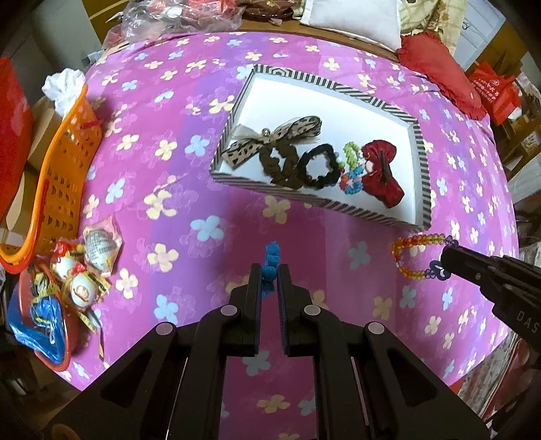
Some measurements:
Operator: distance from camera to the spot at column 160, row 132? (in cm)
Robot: It's about 29.1 centimetres away.
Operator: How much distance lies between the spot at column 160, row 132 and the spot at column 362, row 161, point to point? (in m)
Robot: It comes to 0.331 metres.
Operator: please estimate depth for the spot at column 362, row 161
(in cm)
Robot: Estimated at 29.4 centimetres.
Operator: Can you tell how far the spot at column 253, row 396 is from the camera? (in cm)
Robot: Looks like 21.3 centimetres.
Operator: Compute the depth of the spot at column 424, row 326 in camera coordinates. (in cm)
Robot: It's 24.6 centimetres away.
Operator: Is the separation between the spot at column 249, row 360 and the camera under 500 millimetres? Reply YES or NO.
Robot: YES.
